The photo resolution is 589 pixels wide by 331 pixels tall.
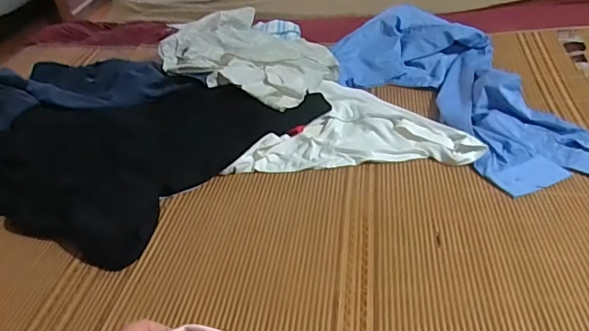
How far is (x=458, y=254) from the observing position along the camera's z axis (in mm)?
643

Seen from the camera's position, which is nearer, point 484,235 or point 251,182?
point 484,235

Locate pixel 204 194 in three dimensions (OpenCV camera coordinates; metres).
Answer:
(-0.140, 0.045, 0.767)

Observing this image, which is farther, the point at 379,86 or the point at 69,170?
the point at 379,86

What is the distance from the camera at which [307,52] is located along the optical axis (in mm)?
1084

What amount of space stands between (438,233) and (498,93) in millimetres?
352

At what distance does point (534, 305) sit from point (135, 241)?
49.9 centimetres

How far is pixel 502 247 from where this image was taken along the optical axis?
2.127 feet

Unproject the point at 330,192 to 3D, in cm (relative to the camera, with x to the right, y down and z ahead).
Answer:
(5.5, 4.1, 75.9)

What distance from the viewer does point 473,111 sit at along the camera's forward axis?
905mm

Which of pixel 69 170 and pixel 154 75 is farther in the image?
pixel 154 75

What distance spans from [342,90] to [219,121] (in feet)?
0.87

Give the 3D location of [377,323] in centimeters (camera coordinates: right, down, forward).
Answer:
(9.1, 17.5, 55.1)

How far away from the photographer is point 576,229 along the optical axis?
0.67 meters

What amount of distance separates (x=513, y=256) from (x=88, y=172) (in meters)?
0.60

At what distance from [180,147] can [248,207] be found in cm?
16.4

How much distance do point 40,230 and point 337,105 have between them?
54.8 centimetres

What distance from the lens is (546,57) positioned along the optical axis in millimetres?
1070

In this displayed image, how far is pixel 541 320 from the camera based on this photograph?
0.56 metres

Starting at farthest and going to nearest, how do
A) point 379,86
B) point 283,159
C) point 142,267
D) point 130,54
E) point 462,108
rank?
point 130,54 > point 379,86 > point 462,108 > point 283,159 > point 142,267

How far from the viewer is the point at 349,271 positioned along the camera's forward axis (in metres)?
0.62

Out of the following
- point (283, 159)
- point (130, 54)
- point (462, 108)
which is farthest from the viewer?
point (130, 54)

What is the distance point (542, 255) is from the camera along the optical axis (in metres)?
0.64
